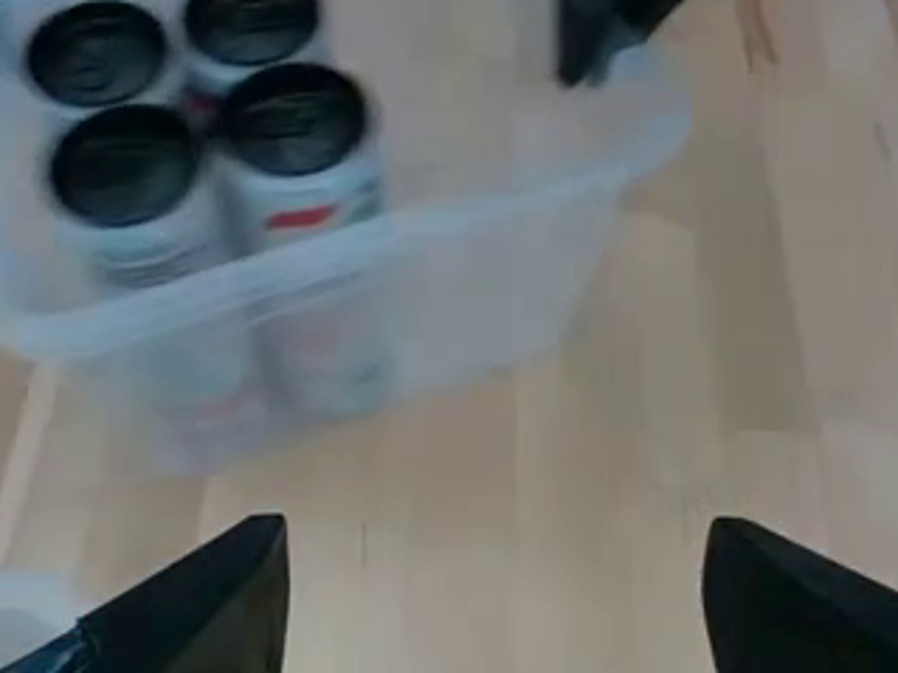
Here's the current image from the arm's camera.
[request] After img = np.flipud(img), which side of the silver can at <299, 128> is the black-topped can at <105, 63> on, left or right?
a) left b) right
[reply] a
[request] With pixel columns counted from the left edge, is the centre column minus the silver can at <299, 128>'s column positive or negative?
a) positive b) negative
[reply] a
